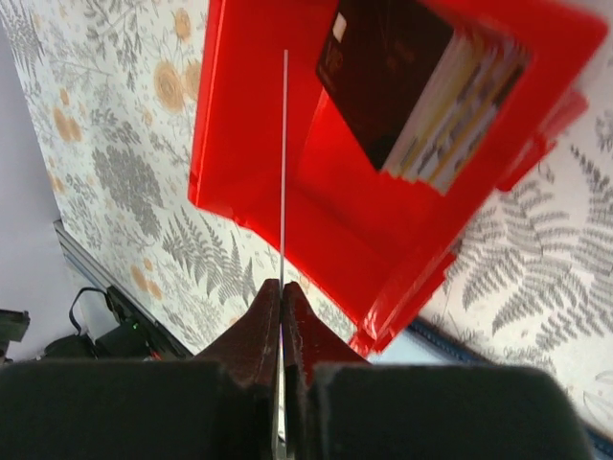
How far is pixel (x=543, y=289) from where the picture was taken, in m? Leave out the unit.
0.194
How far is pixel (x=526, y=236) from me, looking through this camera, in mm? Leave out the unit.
190
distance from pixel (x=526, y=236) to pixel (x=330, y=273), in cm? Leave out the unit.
9.6
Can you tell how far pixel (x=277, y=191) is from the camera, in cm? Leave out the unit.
25.8
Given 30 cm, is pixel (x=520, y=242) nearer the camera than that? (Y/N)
Y.
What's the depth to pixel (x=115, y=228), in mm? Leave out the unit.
529
